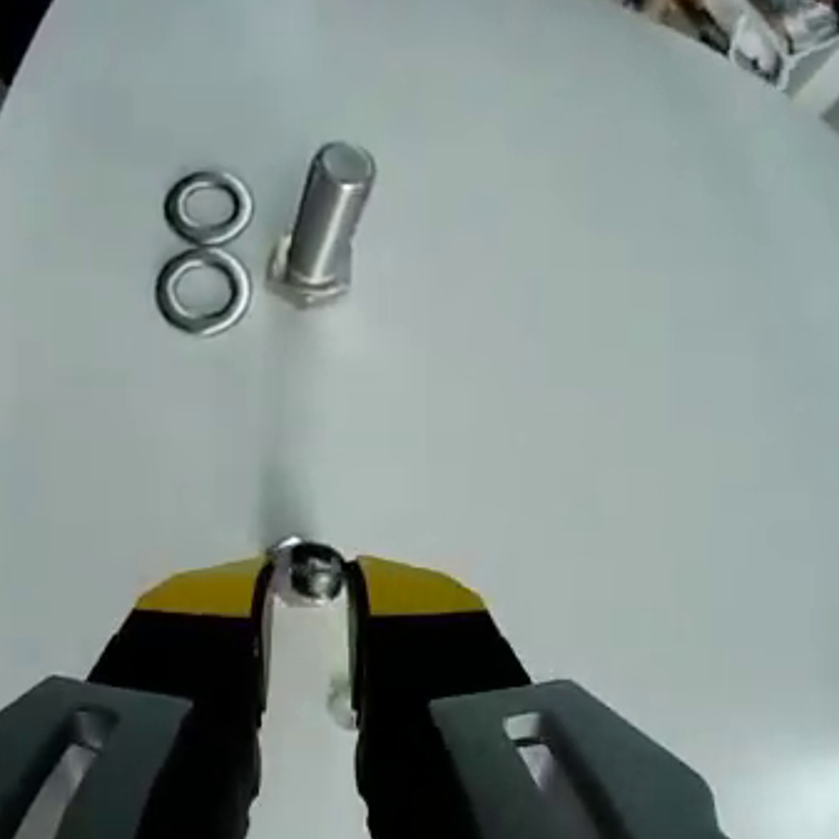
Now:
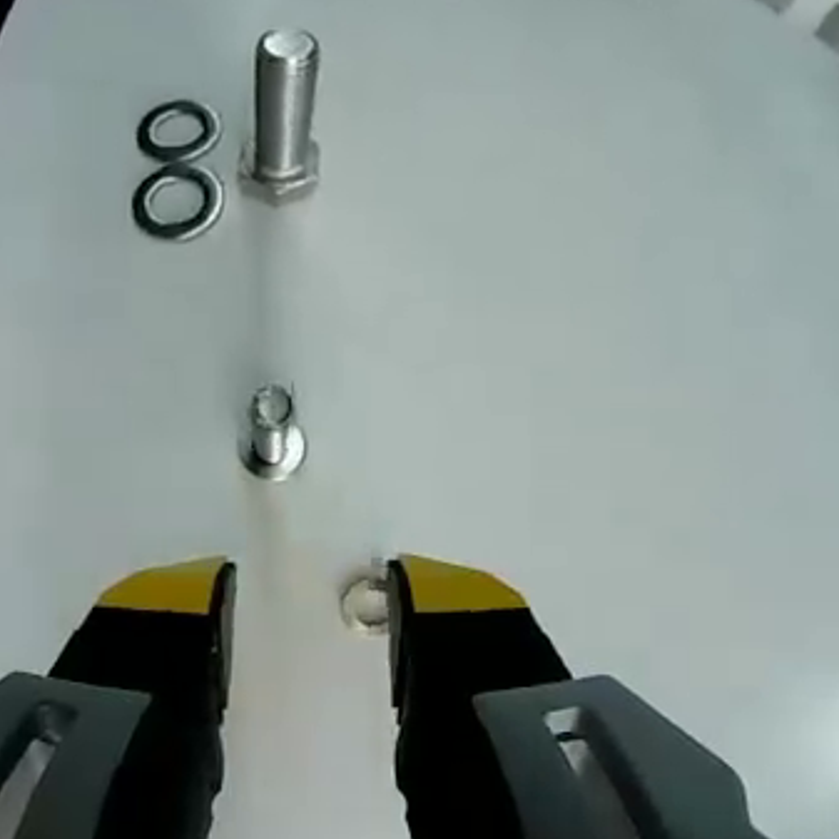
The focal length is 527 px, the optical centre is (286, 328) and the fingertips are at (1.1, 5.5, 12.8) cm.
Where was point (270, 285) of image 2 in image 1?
[291, 393]
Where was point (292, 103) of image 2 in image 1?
[339, 224]
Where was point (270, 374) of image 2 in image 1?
[288, 481]
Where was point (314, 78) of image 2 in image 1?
[365, 198]
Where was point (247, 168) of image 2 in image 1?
[278, 268]
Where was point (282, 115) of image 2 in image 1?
[326, 233]
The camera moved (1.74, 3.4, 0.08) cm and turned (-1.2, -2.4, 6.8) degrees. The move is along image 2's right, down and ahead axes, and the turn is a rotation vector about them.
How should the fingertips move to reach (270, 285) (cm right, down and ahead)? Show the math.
Same point in image 1: (291, 393)
Lens distortion: small
Corrected for the turn = (291, 393) rotated by (1.2, 2.4, -6.8) degrees = (320, 380)
Parallax in y = 380 - 285 = 95 px
Pixels from centre = 380 - 328 = 52 px
Depth = (focal length · move down - pixels from centre · move ahead) / parallax = (527 · 3.4 - 52 · 0.08) / 95 = (1791.8 - 4.16) / 95 = 1787.64 / 95 = 18.8 cm
Right of the camera = (x - centre x) · depth / focal length = (270 - 286) · 18.8 / 527 = -0.6 cm
Down from the camera = (y - centre y) · depth / focal length = (285 - 328) · 18.8 / 527 = -1.5 cm
Offset = (right, down, depth) - fingertips = (-0.6, -1.5, 18.8) - (1.1, 5.5, 12.8) = (-1.7, -7.0, 6.0) cm
Would the fingertips close on that exact spot? no
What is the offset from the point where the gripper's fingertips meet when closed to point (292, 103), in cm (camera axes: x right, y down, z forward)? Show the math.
Same point in image 1: (339, 224)
Lens distortion: too large to triangulate
Depth by eye ≈ 15.8 cm
Right of the camera ≈ 0.2 cm
Down from the camera ≈ -7.2 cm
Offset = (right, down, depth) - fingertips = (0.2, -7.2, 15.8) - (1.1, 5.5, 12.8) = (-0.9, -12.7, 3.0) cm
Would the fingertips close on that exact spot? no
